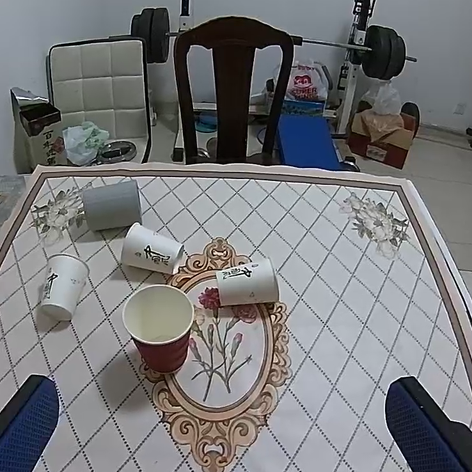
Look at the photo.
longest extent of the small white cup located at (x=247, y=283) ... 88 mm
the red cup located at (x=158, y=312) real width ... 81 mm
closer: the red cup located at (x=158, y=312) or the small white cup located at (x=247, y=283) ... the red cup
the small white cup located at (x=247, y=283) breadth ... 58 mm
